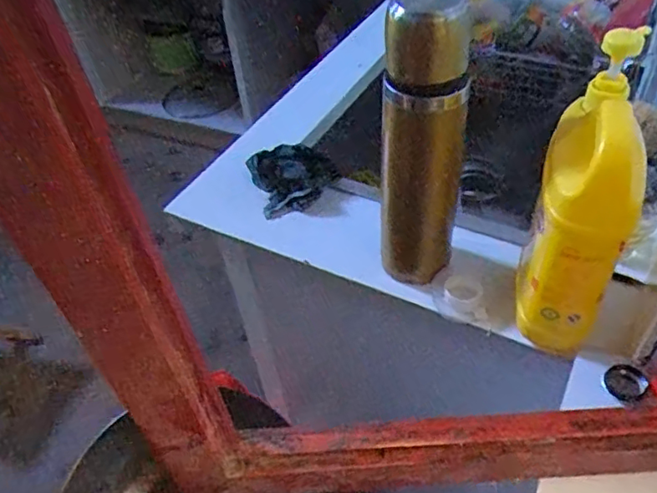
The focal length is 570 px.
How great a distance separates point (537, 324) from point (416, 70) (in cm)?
27.0

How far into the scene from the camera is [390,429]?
16.88 inches

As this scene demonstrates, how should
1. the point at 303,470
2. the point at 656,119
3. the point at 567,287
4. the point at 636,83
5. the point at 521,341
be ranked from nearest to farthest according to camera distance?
the point at 303,470, the point at 567,287, the point at 521,341, the point at 656,119, the point at 636,83

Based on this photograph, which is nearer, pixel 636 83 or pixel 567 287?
pixel 567 287

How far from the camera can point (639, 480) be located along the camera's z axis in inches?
18.21

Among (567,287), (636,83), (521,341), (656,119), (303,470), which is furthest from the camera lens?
(636,83)

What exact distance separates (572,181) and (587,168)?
0.017 meters

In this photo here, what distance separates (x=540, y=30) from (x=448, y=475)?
0.881 metres

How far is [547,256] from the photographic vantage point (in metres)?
0.484

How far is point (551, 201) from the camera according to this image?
0.465 m

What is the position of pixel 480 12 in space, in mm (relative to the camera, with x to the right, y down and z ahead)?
(278, -430, 1047)

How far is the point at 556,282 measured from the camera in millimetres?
501

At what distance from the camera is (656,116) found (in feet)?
2.342

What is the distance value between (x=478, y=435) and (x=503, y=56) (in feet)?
2.582

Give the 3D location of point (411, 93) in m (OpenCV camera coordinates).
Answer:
(0.074, -0.136, 0.505)

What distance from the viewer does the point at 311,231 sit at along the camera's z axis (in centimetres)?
79.7

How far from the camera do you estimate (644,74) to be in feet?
2.646

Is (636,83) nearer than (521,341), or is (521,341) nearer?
(521,341)

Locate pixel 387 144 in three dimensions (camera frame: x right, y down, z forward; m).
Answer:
(0.057, -0.099, 0.557)

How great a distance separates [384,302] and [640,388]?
26.3 cm

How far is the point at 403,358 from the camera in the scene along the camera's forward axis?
645mm

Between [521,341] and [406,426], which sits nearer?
[406,426]

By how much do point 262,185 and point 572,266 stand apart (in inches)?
16.23
